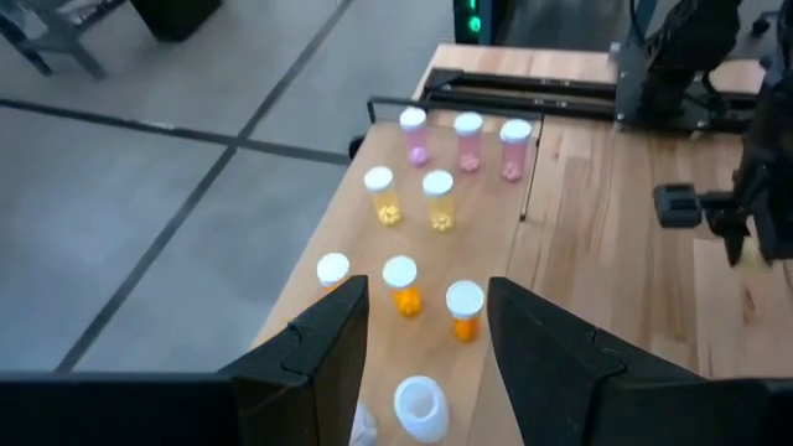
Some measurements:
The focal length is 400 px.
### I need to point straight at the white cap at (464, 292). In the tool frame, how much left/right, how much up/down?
right: 3.5 cm / down: 8.6 cm

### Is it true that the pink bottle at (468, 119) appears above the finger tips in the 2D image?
yes

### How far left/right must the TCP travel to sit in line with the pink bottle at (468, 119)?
right: 5.7 cm

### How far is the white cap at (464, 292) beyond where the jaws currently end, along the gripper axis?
roughly 15.6 cm

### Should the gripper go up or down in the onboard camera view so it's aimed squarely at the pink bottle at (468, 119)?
up

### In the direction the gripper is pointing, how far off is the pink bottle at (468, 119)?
roughly 30.8 cm

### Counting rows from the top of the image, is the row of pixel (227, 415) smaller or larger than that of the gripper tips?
larger

